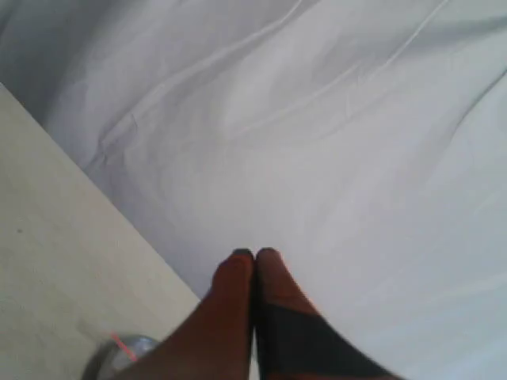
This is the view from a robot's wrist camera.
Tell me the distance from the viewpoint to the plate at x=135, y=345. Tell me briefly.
The depth at the plate at x=135, y=345 is 0.496 m.
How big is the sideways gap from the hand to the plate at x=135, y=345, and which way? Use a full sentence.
The arm's lateral step to align the jaws with the plate at x=135, y=345 is 0.150 m to the left.
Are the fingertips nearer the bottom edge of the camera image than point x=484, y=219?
Yes.
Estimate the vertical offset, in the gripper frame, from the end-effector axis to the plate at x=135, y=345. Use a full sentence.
In the eye-in-hand camera, the up/down gap between the gripper's aim and the plate at x=135, y=345 is 0.307 m down.
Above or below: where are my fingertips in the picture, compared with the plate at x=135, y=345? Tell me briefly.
In the picture, the fingertips are above the plate at x=135, y=345.
